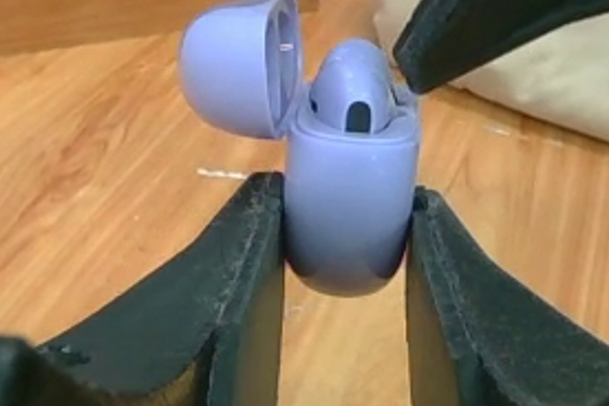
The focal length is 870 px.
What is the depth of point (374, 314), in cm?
35.4
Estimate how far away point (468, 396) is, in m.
0.065
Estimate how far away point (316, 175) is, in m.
0.123
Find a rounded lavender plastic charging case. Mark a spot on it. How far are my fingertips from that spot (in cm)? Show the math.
Where the fingertips would meet: pixel (344, 199), depth ≈ 14.9 cm
Rounded lavender plastic charging case: pixel (347, 122), depth ≈ 12.6 cm
Ahead = object depth − fingertip depth = 12.6 − 14.9 = -2.3 cm
Right of the fingertips ≈ 0.1 cm
Down from the fingertips ≈ -1.4 cm
Distance = √(ahead² + right² + down²) = √((-2.3)² + 0.1² + (-1.4)²) = 2.7 cm
